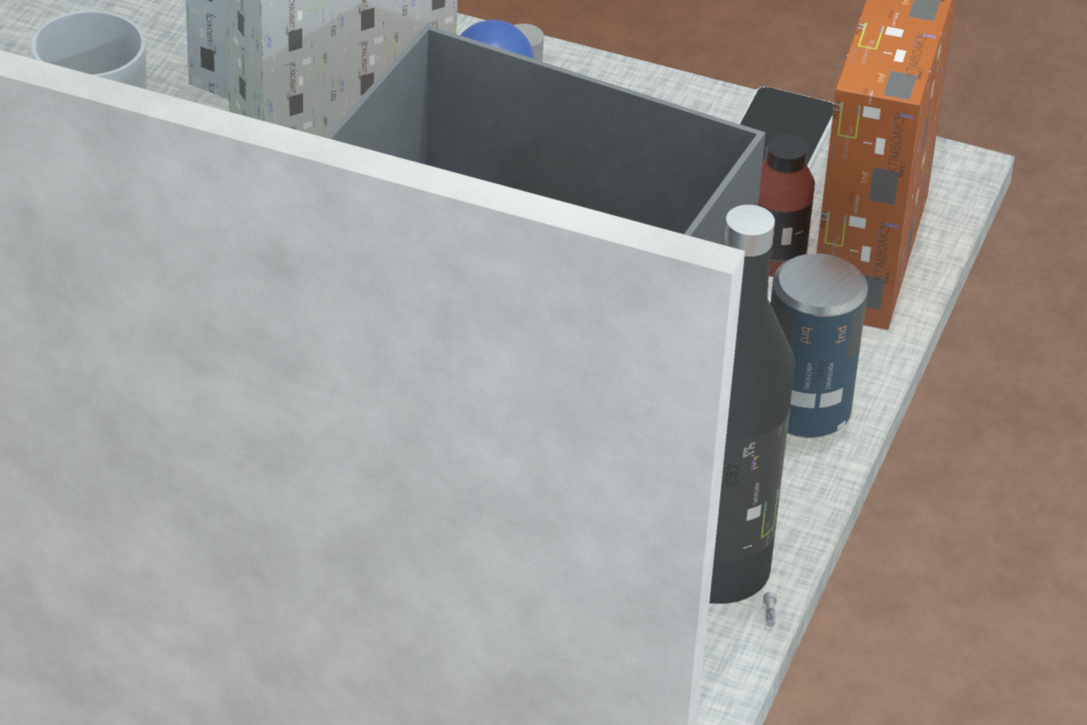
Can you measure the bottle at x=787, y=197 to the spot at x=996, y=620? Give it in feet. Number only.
3.1

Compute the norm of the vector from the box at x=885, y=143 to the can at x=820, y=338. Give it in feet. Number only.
0.5

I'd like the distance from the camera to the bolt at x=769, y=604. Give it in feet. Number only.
7.4

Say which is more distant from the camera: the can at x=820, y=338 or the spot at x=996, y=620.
spot at x=996, y=620

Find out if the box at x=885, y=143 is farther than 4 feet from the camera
yes

